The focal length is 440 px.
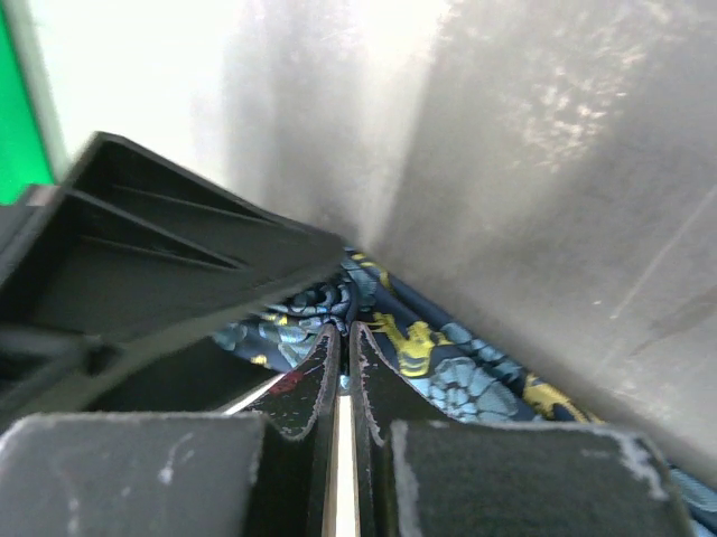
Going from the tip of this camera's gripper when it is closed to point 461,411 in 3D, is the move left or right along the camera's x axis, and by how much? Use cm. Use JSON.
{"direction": "right", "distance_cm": 3.5}

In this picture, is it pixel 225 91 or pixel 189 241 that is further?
pixel 225 91

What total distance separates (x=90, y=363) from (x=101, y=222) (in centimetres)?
3.9

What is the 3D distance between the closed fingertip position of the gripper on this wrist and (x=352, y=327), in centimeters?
1.1

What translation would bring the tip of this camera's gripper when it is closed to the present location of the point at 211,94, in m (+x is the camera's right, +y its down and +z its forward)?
(-0.056, -0.092, 0.027)

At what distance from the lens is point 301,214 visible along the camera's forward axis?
0.169 metres

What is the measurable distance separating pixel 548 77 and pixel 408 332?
8.2 centimetres

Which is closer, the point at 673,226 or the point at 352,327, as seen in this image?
the point at 673,226

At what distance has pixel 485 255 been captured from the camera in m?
0.123

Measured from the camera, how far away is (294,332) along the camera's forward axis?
6.30 inches

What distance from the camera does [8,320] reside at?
9.3 centimetres

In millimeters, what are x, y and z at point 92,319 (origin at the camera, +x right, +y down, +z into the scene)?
(-63, 11, 103)

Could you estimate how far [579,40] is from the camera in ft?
0.289

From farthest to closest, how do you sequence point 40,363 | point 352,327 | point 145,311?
point 352,327
point 145,311
point 40,363

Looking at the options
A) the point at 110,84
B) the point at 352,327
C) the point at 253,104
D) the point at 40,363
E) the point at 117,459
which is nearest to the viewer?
the point at 117,459

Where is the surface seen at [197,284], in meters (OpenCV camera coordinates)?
(-0.044, 0.003, 0.119)

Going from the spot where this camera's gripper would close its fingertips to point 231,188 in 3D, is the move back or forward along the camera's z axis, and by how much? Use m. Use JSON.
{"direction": "forward", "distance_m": 0.046}

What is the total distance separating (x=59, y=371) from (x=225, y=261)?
0.049 meters

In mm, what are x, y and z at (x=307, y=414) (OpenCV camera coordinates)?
(-9, 25, 76)

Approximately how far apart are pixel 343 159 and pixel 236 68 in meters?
0.057

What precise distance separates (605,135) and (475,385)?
7.5 centimetres

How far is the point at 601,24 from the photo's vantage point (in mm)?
85

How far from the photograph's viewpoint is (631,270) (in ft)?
0.326

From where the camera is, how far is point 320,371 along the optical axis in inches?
3.92

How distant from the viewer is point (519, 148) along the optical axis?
105 mm

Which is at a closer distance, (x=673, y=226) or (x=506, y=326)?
(x=673, y=226)

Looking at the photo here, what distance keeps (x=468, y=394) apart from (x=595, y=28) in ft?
0.318
